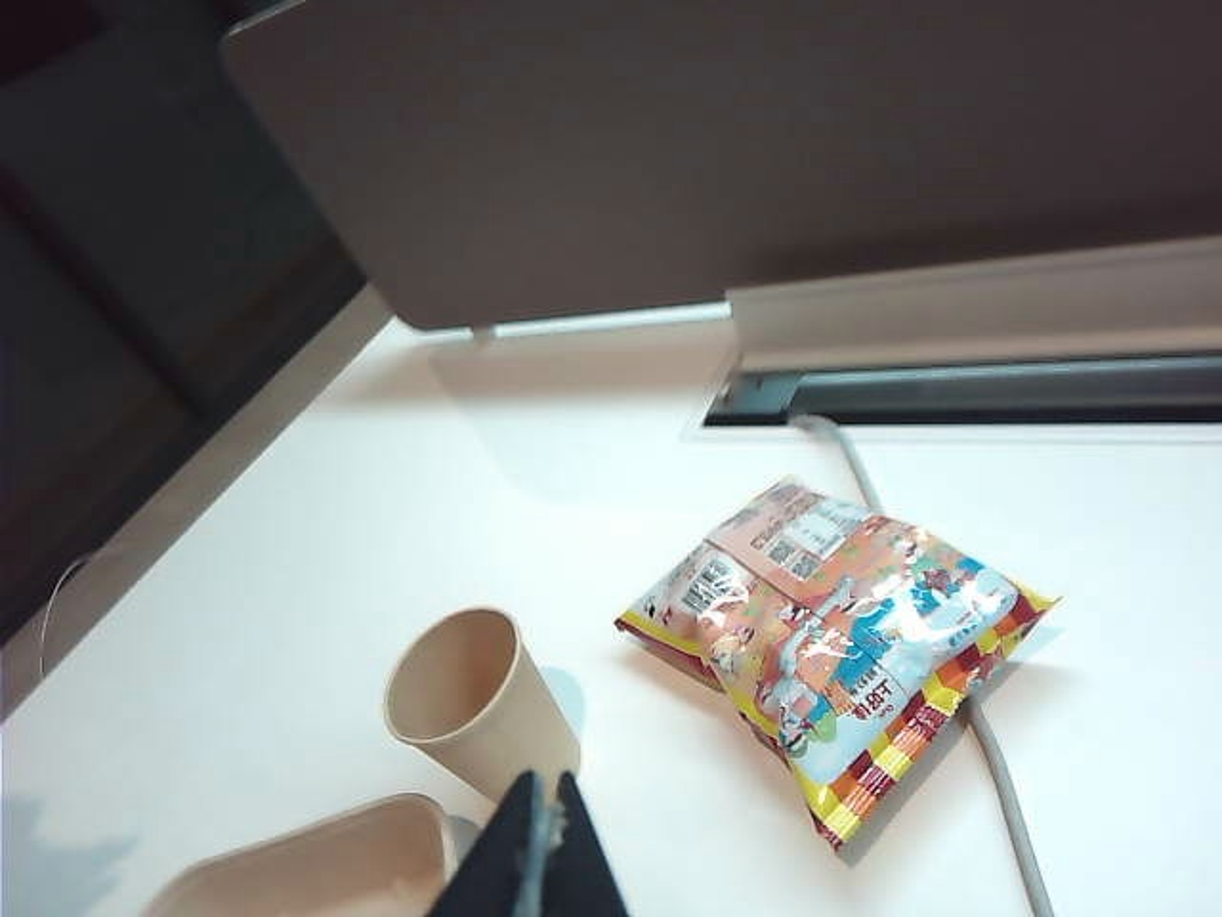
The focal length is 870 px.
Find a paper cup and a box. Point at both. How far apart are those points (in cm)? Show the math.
Paper cup: pixel (461, 694), depth: about 45.4 cm
Box: pixel (335, 862), depth: about 44.8 cm
Gap across the image: about 10.5 cm
Depth gap = 45.4 - 44.8 = 0.6 cm
Total distance = sqrt(gap across the image^2 + depth gap^2) = sqrt(10.5^2 + 0.6^2) = 10.5 cm
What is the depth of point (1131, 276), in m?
0.522
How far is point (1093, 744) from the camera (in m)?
0.367
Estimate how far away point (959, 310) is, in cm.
58.6
